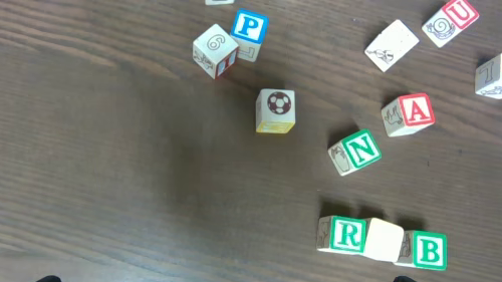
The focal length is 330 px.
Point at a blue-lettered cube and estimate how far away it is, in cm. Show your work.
Location: (248, 31)
Opposite edges: (232, 31), (263, 40)
Apparent size = √((263 - 232)² + (40 - 31)²) = 32 px
Physical size ≈ 2.9 cm
Depth = focal length · physical size / apparent size = 330 · 2.9 / 32 = 29.9 cm
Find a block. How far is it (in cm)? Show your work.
Location: (394, 43)
Opposite edges: (380, 34), (402, 56)
Apparent size = √((402 - 380)² + (56 - 34)²) = 31 px
Physical size ≈ 2.9 cm
Depth = focal length · physical size / apparent size = 330 · 2.9 / 31 = 30.9 cm
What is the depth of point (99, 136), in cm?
29.6
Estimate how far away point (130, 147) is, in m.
0.296
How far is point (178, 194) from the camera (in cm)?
29.2
